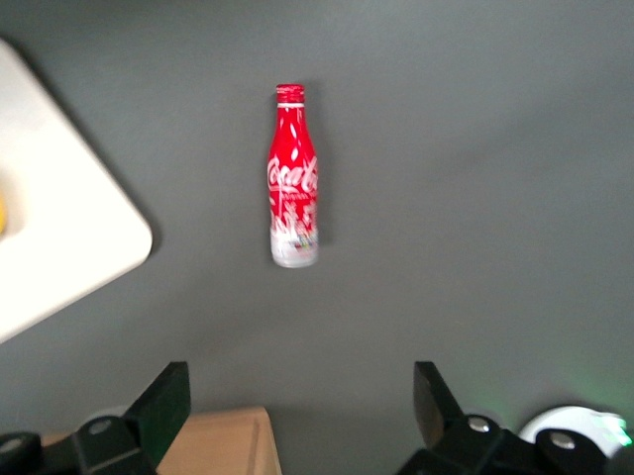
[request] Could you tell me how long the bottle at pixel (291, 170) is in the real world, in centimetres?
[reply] I'd put the bottle at pixel (291, 170) at 19.2 centimetres.
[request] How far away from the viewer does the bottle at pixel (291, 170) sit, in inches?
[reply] Its depth is about 15.2 inches.
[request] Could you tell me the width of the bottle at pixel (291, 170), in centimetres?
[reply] Around 5.2 centimetres, I'd say.
